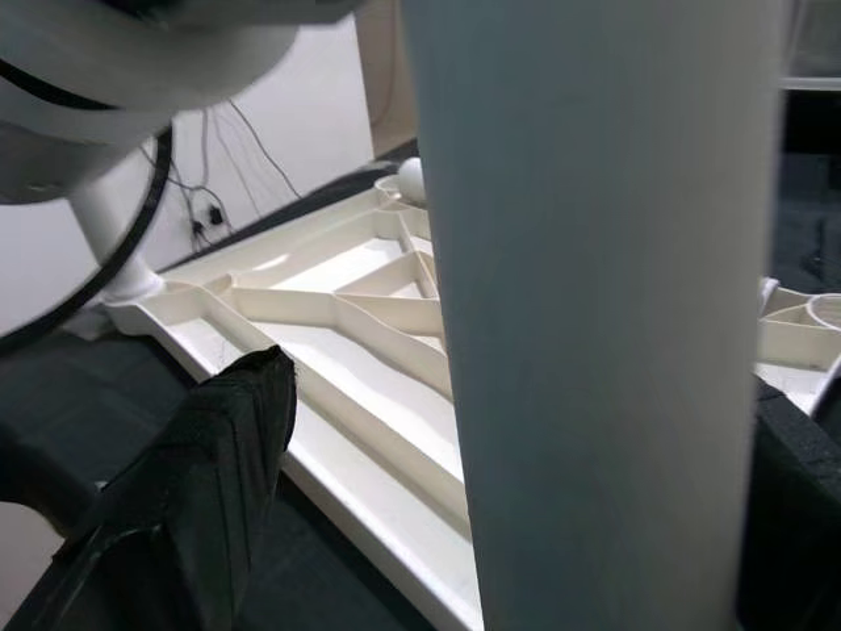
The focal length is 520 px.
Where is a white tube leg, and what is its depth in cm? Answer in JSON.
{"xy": [573, 233], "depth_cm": 5.3}
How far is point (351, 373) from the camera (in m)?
0.36
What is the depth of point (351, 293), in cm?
42.0
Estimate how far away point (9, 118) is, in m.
0.13
